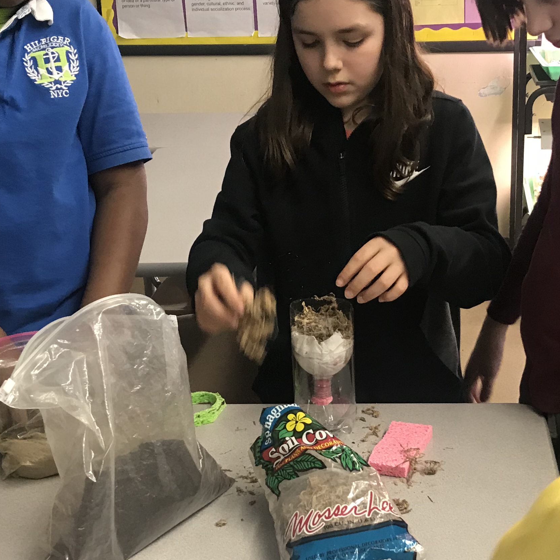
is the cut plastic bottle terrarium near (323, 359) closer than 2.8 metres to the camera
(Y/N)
Y
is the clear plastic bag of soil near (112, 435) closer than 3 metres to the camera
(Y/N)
Y
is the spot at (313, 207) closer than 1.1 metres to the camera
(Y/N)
N
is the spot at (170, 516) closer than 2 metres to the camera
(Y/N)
Y
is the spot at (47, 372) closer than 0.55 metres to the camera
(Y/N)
N
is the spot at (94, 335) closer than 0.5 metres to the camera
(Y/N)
N
